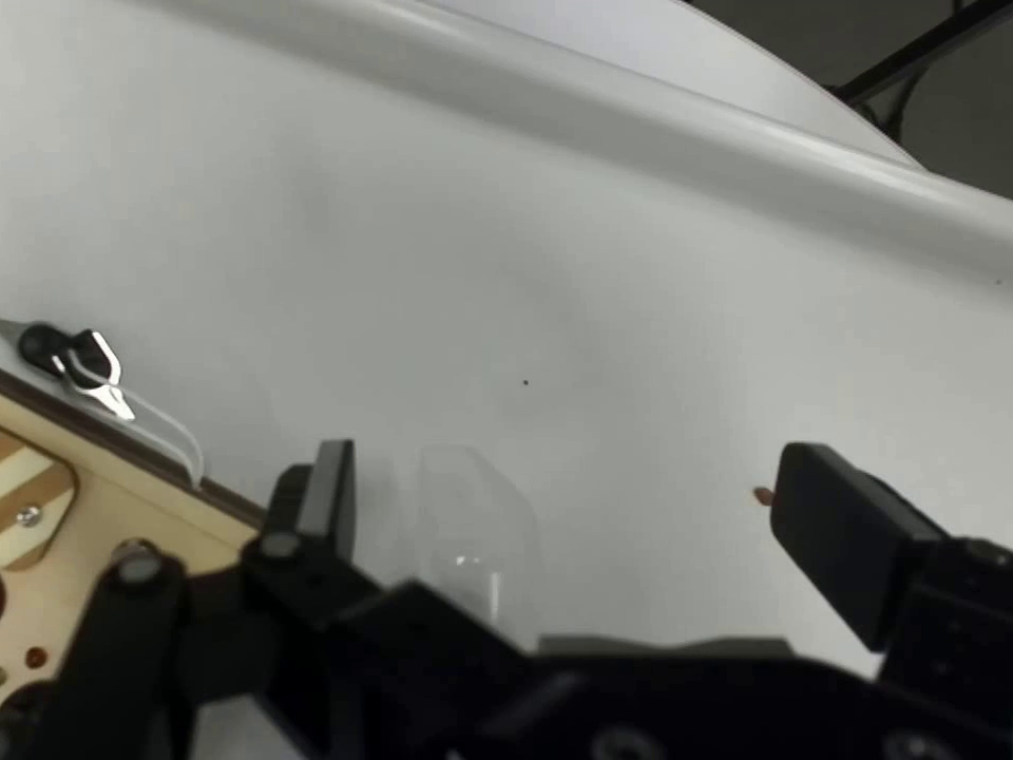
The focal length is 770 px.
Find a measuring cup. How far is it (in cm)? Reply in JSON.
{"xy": [478, 517], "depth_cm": 25.4}
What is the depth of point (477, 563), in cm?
25.4
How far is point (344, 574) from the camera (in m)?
0.109
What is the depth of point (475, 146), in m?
0.254
